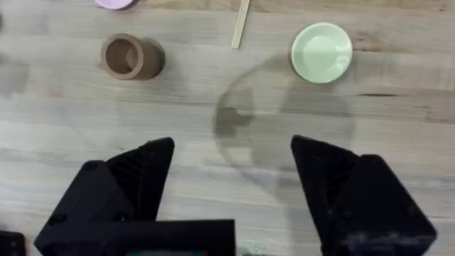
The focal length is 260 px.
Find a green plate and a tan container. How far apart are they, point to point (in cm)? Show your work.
Green plate: pixel (321, 52), depth: about 35.3 cm
Tan container: pixel (136, 67), depth: about 32.9 cm
Offset in the image plane: about 24.4 cm
Depth offset = 35.3 - 32.9 = 2.4 cm
Total distance = sqrt(offset in the image plane^2 + depth offset^2) = sqrt(24.4^2 + 2.4^2) = 24.5 cm
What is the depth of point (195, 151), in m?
0.40
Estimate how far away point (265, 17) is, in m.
0.36
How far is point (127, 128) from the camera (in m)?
0.40
